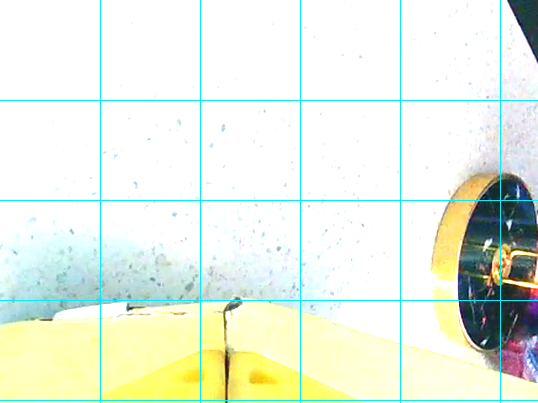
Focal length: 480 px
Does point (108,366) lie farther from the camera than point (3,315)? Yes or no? no
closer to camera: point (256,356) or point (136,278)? point (256,356)
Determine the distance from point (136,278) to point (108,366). 100 mm
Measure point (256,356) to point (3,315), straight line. 145 mm
